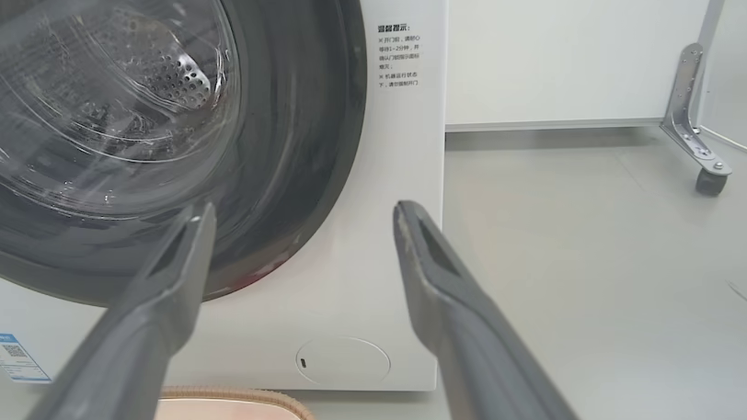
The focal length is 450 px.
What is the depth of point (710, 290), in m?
0.695
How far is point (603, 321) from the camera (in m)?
0.683
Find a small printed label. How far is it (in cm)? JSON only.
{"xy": [399, 43], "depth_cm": 34.8}
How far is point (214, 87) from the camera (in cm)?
40.9
